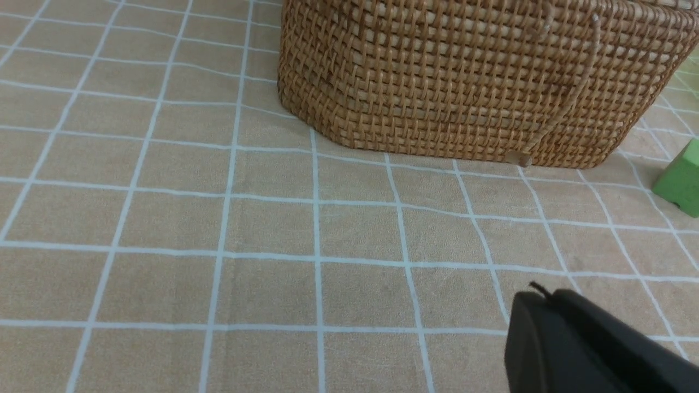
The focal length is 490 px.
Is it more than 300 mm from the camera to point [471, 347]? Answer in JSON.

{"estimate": false}

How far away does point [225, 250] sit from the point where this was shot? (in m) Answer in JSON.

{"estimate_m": 0.244}

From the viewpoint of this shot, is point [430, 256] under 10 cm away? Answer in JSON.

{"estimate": false}

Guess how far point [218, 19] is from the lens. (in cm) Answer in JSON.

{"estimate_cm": 41.2}

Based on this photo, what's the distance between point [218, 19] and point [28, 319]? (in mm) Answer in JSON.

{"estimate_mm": 293}

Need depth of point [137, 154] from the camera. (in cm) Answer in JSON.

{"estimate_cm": 27.8}

